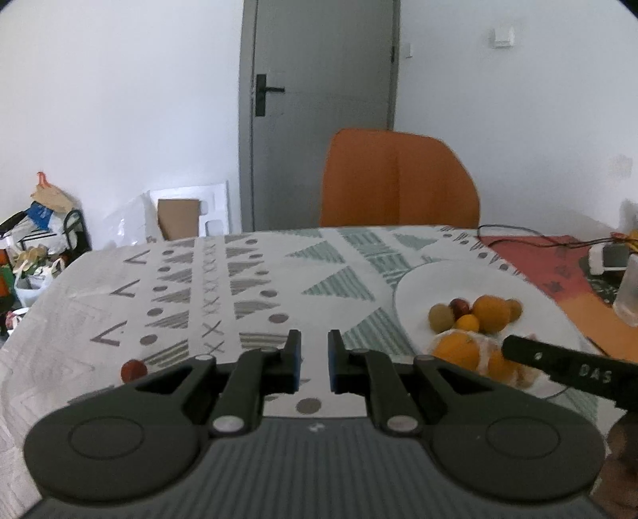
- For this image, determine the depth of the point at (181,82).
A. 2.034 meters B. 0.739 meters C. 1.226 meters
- C. 1.226 meters
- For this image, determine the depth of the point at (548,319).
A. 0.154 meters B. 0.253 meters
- B. 0.253 meters
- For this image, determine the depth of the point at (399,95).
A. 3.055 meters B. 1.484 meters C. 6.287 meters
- B. 1.484 meters
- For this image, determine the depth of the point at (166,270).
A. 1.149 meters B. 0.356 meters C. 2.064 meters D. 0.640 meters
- B. 0.356 meters
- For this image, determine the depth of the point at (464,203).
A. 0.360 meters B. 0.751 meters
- B. 0.751 meters
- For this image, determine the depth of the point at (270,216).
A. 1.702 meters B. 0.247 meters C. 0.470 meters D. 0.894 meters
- A. 1.702 meters
